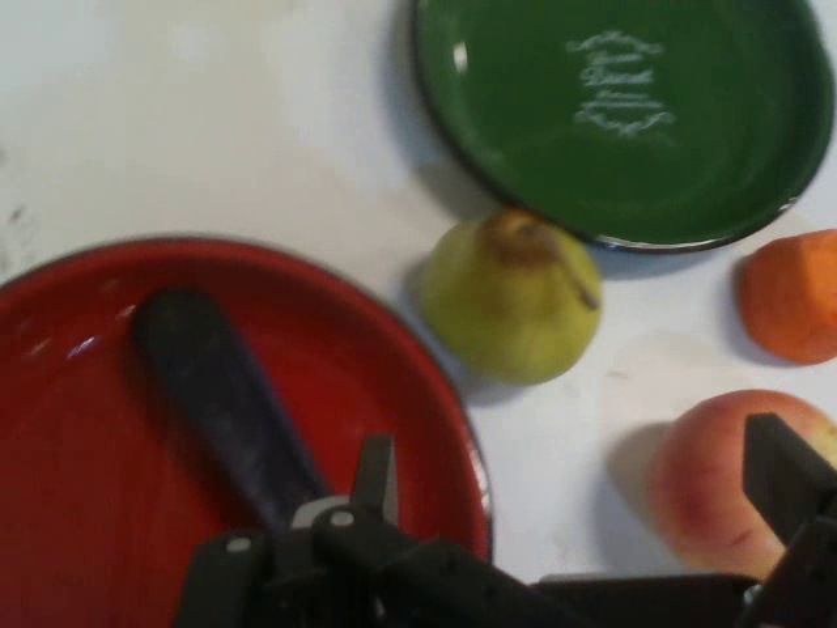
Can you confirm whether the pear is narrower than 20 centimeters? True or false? true
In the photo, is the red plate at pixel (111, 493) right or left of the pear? left
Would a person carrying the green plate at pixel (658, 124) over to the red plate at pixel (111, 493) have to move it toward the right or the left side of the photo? left
